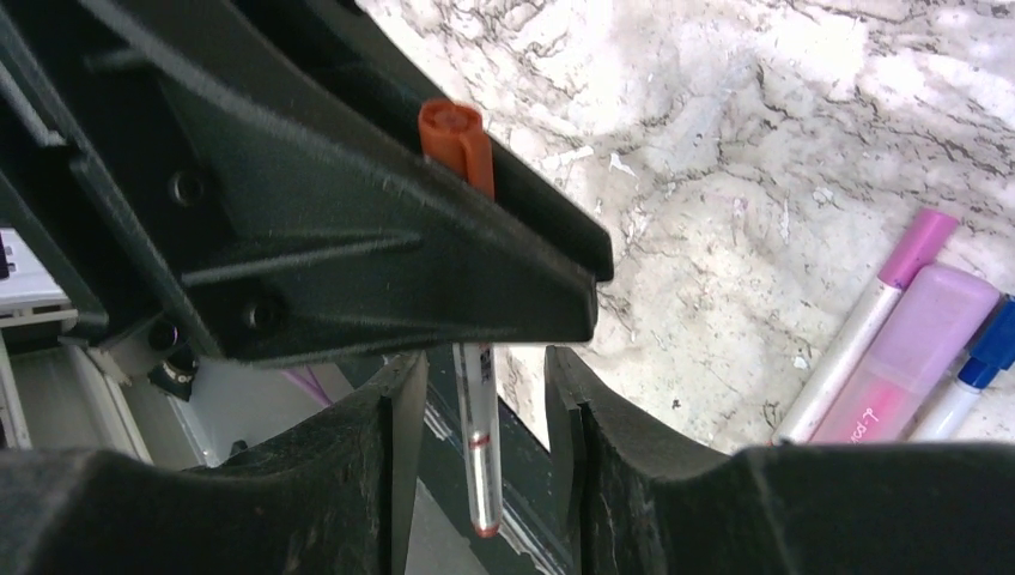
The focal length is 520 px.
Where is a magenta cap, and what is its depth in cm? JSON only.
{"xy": [918, 248], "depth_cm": 19.0}
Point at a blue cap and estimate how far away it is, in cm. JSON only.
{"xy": [978, 371], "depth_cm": 18.3}
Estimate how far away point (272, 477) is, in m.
0.055
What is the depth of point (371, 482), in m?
0.085
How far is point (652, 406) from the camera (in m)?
0.284
